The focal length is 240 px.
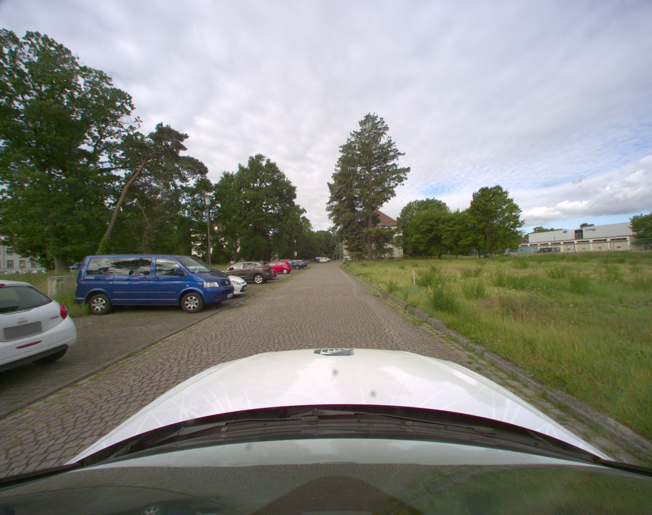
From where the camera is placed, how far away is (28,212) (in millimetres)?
27629

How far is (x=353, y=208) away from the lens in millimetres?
49311

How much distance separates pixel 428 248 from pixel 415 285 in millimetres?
49081

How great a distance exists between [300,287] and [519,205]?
37507mm

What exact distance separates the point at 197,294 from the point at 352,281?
9.95 meters

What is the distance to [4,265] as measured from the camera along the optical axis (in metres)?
73.1

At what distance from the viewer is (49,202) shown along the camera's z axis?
26556 mm

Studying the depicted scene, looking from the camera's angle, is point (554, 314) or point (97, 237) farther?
point (97, 237)

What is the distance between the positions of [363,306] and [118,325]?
22.3ft

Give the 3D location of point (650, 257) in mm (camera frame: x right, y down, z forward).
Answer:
(25728, 92, 19638)

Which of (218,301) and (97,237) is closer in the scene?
(218,301)

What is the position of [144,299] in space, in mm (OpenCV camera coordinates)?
(-6065, 1409, 7952)

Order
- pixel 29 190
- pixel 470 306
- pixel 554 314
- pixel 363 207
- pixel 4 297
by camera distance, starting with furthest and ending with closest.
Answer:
pixel 363 207, pixel 29 190, pixel 470 306, pixel 554 314, pixel 4 297

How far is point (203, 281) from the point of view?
8016mm

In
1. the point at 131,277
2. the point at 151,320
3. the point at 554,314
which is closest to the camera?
the point at 554,314

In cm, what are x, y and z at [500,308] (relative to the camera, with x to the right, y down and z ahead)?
(382, 116, 548)

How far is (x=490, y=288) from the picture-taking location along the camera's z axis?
9.28 m

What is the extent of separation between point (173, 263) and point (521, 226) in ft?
145

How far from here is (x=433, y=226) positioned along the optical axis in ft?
169

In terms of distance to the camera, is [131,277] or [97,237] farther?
[97,237]

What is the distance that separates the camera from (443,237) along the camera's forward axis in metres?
47.1

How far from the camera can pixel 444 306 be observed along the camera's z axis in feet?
19.4

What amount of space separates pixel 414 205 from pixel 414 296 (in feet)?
222
